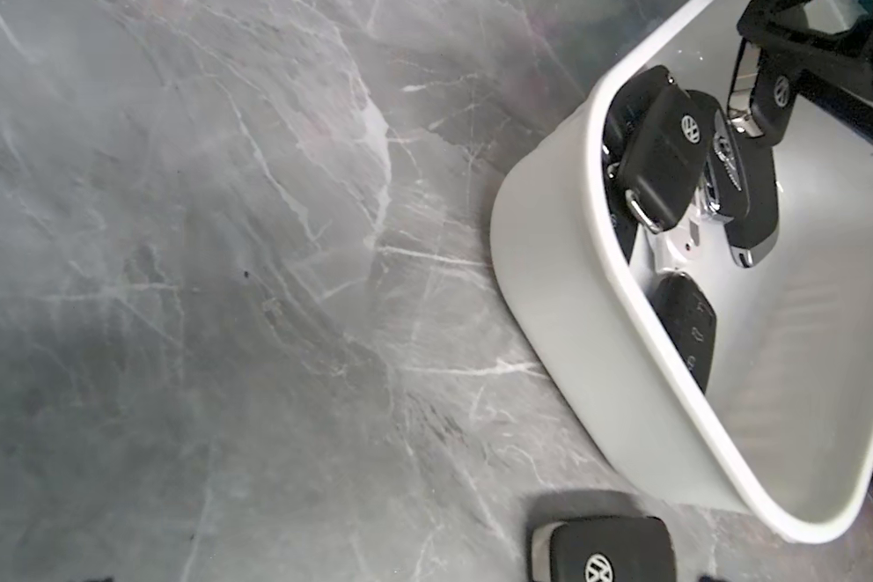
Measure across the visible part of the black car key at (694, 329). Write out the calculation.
Actual size ≈ 3.8 cm
Opposite edges: (664, 278), (711, 358)
Size in the image = √((711 − 664)² + (358 − 278)²) = 93 px
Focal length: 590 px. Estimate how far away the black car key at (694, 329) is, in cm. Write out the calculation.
Depth = focal length × actual size / size in the image = 590 × 3.8 / 93 = 24.1 cm
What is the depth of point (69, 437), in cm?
14.4
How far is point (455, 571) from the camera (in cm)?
18.9
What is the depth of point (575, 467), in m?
0.23
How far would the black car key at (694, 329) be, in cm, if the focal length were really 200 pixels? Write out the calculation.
Depth = focal length × actual size / size in the image = 200 × 3.8 / 93 = 8.2 cm
